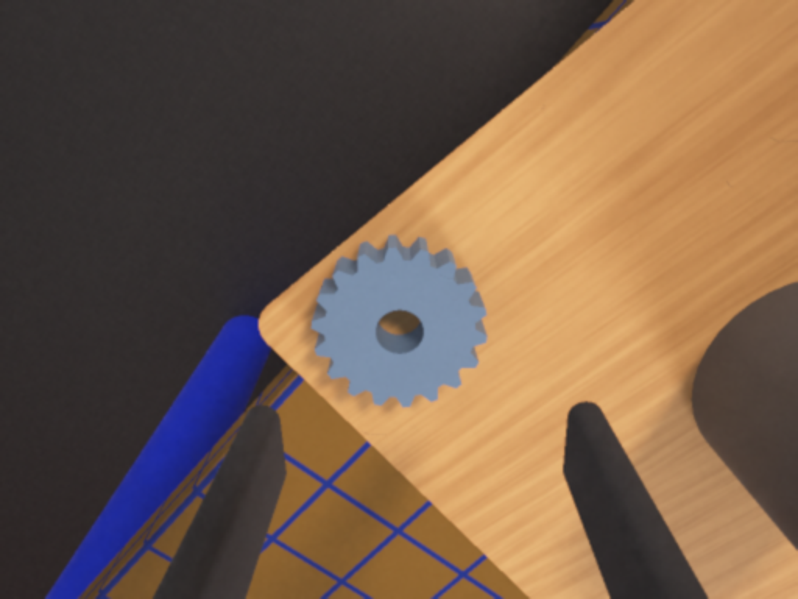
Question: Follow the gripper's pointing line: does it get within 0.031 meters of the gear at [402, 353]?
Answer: yep

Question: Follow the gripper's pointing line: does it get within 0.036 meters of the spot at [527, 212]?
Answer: nope

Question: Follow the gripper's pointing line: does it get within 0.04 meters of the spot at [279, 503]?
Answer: nope

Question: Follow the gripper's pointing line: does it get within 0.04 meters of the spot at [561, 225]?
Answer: nope

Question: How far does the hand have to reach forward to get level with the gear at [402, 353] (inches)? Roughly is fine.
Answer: 3 inches

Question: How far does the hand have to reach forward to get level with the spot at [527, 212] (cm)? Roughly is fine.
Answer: 8 centimeters

